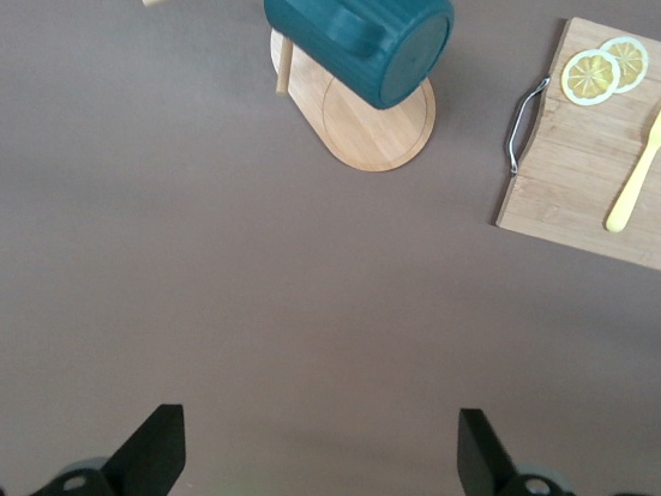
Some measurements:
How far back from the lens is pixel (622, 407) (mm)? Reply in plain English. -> Seen from the camera, pixel (622, 407) lies at a depth of 609 millimeters.
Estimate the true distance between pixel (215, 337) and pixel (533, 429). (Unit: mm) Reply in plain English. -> Going straight from pixel (215, 337) to pixel (533, 429) covers 456 millimeters.
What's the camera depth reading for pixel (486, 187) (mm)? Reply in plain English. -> From where the picture was taken, pixel (486, 187) is about 553 millimeters away.
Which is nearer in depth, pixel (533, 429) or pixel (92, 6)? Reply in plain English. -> Pixel (533, 429) and pixel (92, 6) differ in depth, and the closer of them is pixel (92, 6).
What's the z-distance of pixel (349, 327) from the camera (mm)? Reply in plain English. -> The distance from the camera to pixel (349, 327) comes out to 610 millimeters.
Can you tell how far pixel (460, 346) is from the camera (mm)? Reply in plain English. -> The z-distance from the camera to pixel (460, 346) is 605 millimeters.
